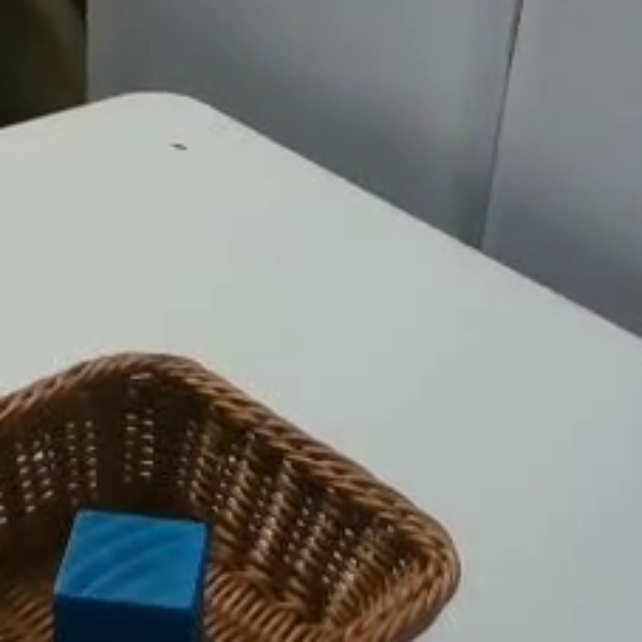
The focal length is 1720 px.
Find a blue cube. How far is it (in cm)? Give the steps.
Location: (128, 578)
Edge pixels: (56, 607), (199, 619)
Apparent size = √((199 − 56)² + (619 − 607)²) = 144 px
Actual size ≈ 5.1 cm
Distance = focal length × actual size / apparent size = 1720 × 5.1 / 144 = 60.9 cm
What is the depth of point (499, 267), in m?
0.951
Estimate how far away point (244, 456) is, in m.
0.694
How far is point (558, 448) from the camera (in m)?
0.809
